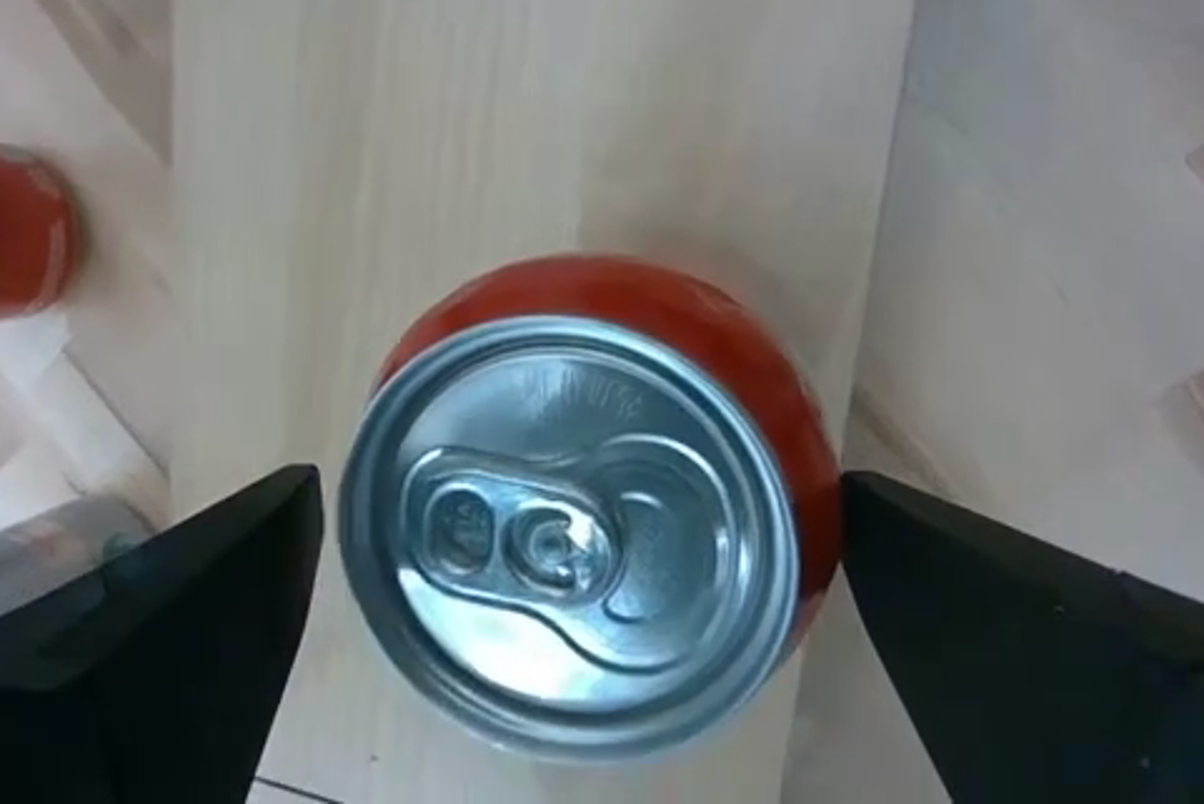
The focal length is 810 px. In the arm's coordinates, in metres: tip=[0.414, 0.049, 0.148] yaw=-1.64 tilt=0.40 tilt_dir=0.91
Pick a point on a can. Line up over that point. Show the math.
Can: pixel (591, 482)
Going straight down, the gripper lands at: (582, 502)
Error right in the picture ≈ 0.006 m
Error up in the picture ≈ 0.008 m
Picture right, in the arm's axes = (cos(yaw), sin(yaw)) = (cos(-1.64), sin(-1.64)) = (-0.069, -0.998)
Picture up, in the arm's axes = (-sin(yaw), cos(yaw)) = (0.998, -0.069)
Move = error right × picture right + error up × picture up = 0.006 × (-0.069, -0.998) + 0.008 × (0.998, -0.069) = (0.008, -0.007) m
New position = tip + move = (0.414, 0.049) + (0.008, -0.007) = (0.422, 0.042) m
Length of the move = √(0.008² + (-0.007)²) = 0.011 m
Lined up before moving (within 0.02 m)? 0.011 < 0.02, so yes
